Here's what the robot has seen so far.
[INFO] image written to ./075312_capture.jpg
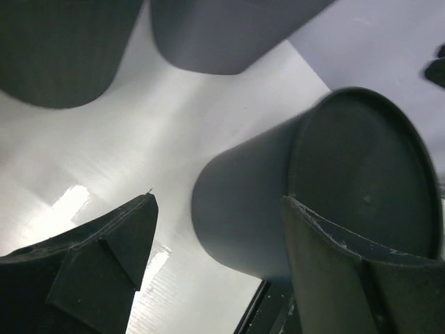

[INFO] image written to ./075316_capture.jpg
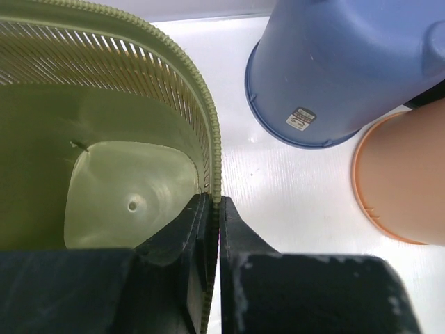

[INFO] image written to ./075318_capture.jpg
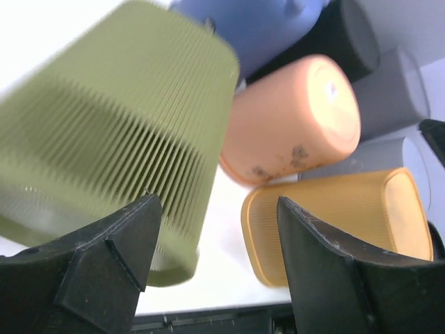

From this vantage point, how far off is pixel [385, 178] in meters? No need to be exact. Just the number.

0.46

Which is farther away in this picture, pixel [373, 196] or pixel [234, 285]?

pixel [234, 285]

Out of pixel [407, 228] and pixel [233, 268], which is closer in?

pixel [407, 228]

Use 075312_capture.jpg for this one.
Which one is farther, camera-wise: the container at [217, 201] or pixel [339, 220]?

container at [217, 201]

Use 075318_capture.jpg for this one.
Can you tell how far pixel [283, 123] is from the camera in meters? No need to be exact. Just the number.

0.48

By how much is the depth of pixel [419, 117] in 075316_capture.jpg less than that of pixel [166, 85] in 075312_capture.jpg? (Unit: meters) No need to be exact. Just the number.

0.09

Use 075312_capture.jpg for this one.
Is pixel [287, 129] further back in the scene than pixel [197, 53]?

No.

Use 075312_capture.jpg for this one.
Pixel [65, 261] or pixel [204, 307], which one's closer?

pixel [65, 261]

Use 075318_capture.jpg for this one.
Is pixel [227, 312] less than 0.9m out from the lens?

Yes.

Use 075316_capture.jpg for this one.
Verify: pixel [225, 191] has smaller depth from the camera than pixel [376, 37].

No.

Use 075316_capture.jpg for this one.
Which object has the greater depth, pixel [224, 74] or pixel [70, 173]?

pixel [224, 74]

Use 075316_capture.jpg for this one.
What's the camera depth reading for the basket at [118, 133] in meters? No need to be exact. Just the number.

0.28

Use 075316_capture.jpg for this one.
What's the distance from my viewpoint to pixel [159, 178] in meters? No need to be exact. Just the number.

0.29

